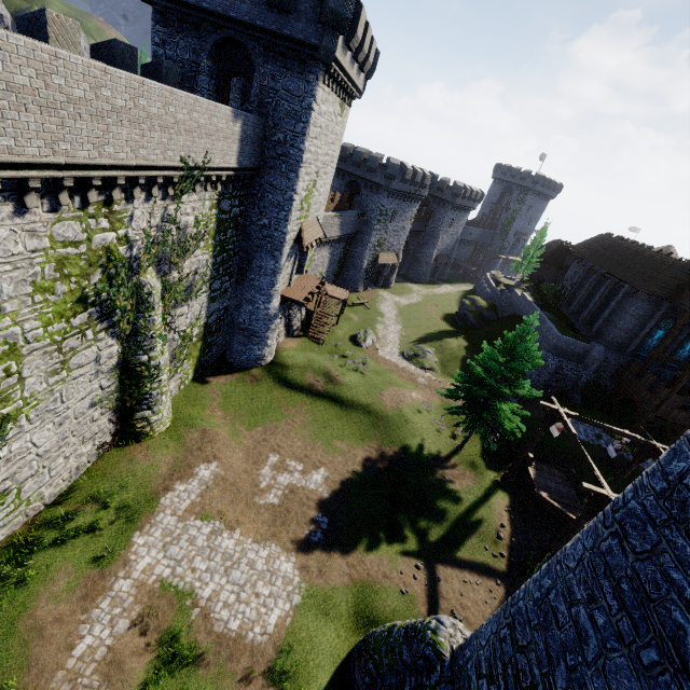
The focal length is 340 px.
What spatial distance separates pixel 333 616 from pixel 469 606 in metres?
6.52

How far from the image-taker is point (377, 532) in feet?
60.6

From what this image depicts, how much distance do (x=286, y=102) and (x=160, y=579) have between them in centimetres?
2376

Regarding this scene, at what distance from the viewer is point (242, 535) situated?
1580cm

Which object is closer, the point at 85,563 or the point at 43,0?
the point at 85,563

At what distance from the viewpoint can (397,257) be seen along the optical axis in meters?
52.7

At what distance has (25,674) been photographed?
33.4 feet

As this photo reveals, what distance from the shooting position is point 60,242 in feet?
35.6

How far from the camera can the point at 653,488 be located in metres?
5.66

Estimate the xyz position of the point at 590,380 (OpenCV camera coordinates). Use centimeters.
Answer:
(2368, 338, 3331)

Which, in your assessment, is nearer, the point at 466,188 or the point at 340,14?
the point at 340,14

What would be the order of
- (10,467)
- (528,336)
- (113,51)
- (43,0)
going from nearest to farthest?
(10,467) → (113,51) → (528,336) → (43,0)

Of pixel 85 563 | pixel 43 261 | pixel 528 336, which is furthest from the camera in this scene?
pixel 528 336

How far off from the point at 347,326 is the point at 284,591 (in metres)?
27.7

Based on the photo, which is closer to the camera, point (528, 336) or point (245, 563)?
point (245, 563)

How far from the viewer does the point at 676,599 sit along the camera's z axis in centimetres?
479

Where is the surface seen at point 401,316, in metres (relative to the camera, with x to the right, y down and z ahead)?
(7.69, -3.88, 46.84)

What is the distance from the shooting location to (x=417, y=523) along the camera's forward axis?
64.0 ft

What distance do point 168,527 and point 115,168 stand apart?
14226 mm

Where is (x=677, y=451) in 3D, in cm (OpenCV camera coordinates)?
(538, 172, 558)

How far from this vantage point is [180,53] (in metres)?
19.3

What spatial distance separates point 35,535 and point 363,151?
4546cm

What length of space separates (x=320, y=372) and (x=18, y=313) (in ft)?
64.2
